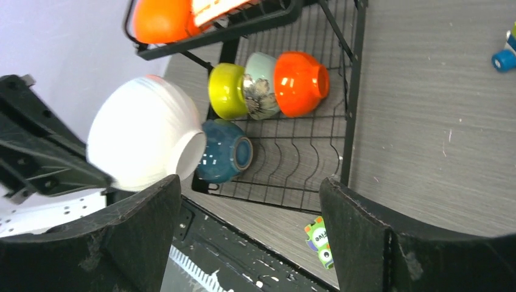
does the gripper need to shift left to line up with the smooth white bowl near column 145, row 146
Yes
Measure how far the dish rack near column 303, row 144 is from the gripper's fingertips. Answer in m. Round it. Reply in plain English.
From the end effector fingertips to the dish rack near column 303, row 144 it is 0.34 meters.
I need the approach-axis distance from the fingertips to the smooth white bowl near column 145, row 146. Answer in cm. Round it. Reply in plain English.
The approach-axis offset between the TCP and the smooth white bowl near column 145, row 146 is 6 centimeters.
